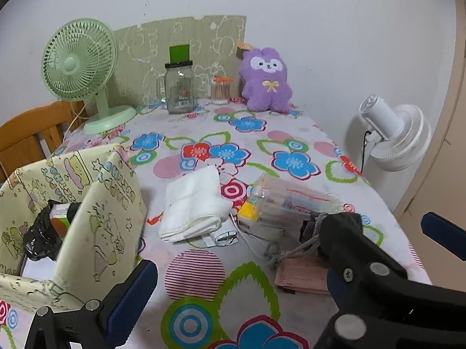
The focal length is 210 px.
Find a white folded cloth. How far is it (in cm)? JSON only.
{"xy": [192, 206], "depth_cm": 19.9}
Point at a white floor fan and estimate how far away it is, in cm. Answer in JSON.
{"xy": [397, 136], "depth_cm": 52.8}
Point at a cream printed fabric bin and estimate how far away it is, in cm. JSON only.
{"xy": [104, 203], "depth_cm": 13.2}
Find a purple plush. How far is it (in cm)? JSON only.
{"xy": [266, 82], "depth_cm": 47.0}
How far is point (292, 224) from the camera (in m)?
0.202
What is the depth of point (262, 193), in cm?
18.3
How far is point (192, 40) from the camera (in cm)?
45.9
